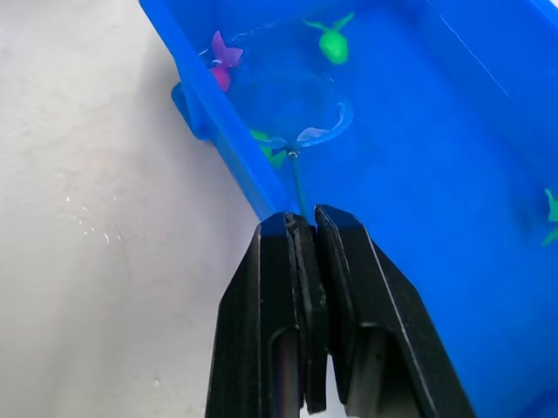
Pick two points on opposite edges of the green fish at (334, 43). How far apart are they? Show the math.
True span ≈ 2.6 cm
Edge pixels: (331, 27), (339, 65)
Span in pixels = √((339 − 331)² + (65 − 27)²) = 39 px
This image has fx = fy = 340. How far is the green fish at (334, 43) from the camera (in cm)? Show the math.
Depth = focal length × true span ÷ span in pixels = 340 × 2.6 ÷ 39 = 22.7 cm
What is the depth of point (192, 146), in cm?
20.5
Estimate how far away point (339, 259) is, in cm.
6.6
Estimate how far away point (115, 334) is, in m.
0.167
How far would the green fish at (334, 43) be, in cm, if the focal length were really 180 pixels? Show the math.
Depth = focal length × true span ÷ span in pixels = 180 × 2.6 ÷ 39 = 12.0 cm
